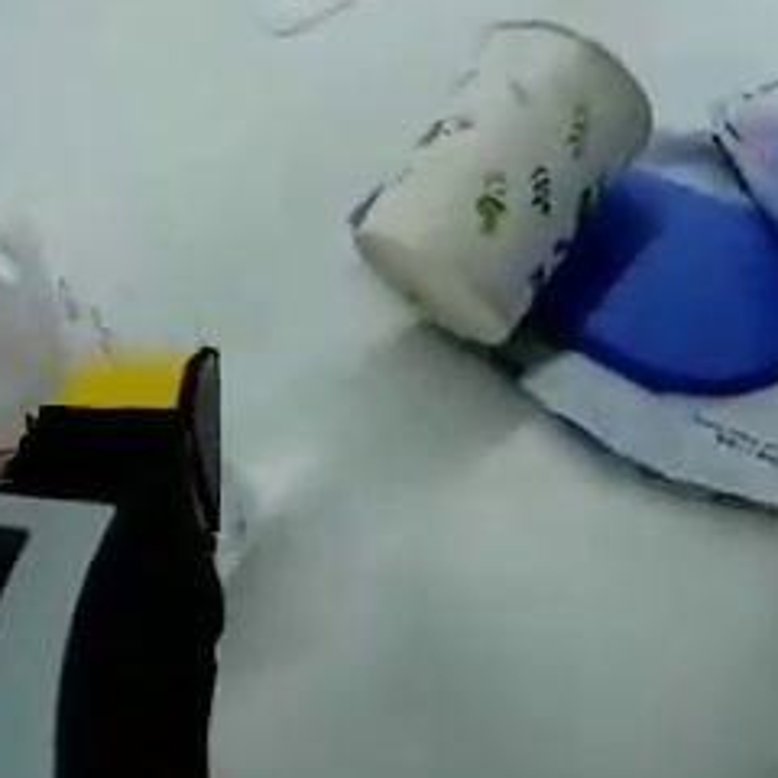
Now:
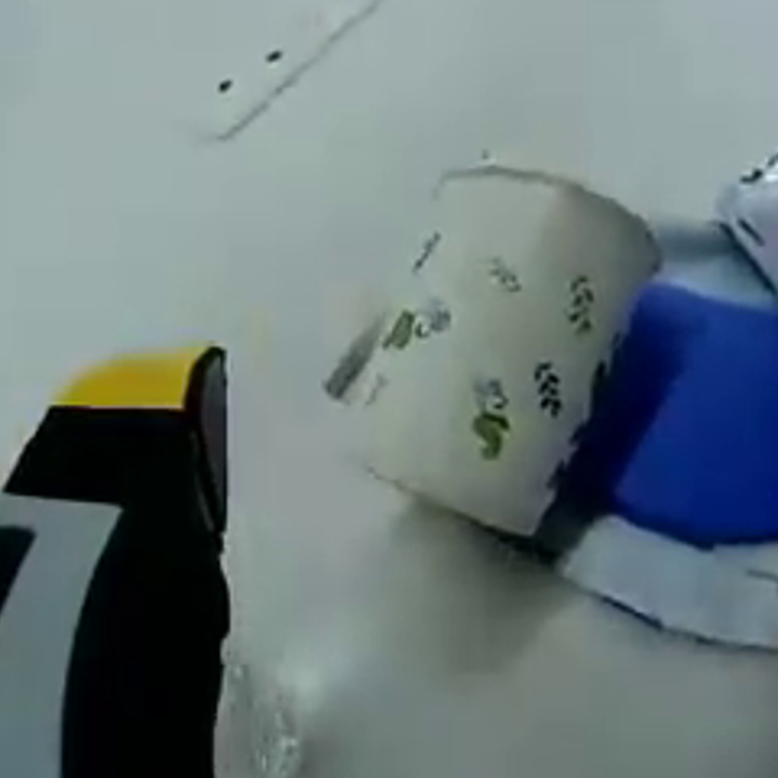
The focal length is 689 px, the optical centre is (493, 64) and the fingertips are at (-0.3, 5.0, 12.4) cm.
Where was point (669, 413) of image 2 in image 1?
[640, 269]
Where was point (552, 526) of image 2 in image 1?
[523, 341]
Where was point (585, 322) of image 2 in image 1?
[579, 148]
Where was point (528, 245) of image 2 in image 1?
[544, 73]
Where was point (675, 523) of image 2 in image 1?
[633, 363]
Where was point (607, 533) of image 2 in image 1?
[569, 364]
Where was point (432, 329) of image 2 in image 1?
[457, 129]
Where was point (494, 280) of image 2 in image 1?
[512, 98]
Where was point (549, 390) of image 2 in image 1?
[542, 190]
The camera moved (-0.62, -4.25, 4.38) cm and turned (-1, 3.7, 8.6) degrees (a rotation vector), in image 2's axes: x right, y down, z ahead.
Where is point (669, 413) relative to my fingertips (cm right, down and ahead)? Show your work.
Same point in image 1: (640, 269)
Lens distortion: too large to triangulate
Depth ≈ 17.3 cm
Right of the camera ≈ 5.0 cm
Down from the camera ≈ 9.9 cm
Offset = (right, down, depth) − fingertips = (5.0, 9.9, 17.3) − (-0.3, 5.0, 12.4) = (5.3, 4.9, 4.9) cm
Would closing now pinch that exact spot? no
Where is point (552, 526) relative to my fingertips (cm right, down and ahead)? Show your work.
Same point in image 1: (523, 341)
Lens distortion: too large to triangulate
Depth ≈ 15.6 cm
Right of the camera ≈ 1.6 cm
Down from the camera ≈ 12.6 cm
Offset = (right, down, depth) − fingertips = (1.6, 12.6, 15.6) − (-0.3, 5.0, 12.4) = (1.9, 7.6, 3.2) cm
Would closing now pinch that exact spot? no
